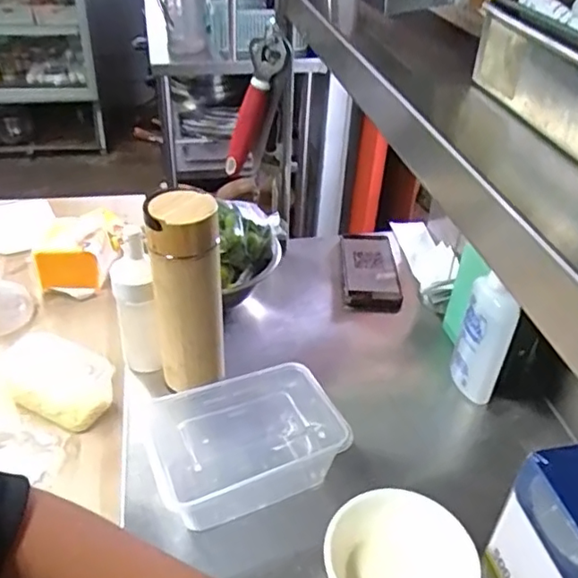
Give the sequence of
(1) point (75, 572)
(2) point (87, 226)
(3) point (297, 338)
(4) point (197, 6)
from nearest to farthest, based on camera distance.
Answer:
(1) point (75, 572) → (3) point (297, 338) → (2) point (87, 226) → (4) point (197, 6)

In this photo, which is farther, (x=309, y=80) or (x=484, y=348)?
(x=309, y=80)

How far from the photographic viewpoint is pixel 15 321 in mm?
1003

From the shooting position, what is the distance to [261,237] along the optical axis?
29.17 inches

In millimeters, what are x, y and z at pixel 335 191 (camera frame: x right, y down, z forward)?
(158, -336, 2047)

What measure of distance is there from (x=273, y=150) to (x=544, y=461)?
497mm

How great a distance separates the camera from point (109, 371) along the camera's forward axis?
2.704 feet

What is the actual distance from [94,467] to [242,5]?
1.378 meters

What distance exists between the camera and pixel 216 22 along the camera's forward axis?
67.41 inches

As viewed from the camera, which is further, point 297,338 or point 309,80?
point 309,80

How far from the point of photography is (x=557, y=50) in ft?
1.012

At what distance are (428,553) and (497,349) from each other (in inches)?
9.30

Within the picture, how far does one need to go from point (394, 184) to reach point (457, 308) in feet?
4.043

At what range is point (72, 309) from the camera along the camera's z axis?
104.7cm

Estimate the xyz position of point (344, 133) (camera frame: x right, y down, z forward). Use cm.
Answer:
(17.7, -49.9, 191.5)

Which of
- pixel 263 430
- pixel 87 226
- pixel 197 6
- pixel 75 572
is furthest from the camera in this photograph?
pixel 197 6

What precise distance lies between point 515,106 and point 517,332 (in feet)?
1.022

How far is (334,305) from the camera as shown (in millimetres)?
824

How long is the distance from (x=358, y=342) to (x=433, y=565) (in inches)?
15.44

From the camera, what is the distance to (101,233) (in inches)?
40.30

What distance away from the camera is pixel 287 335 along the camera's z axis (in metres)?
0.837

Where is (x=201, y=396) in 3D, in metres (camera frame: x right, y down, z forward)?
(-0.086, 0.106, 0.585)
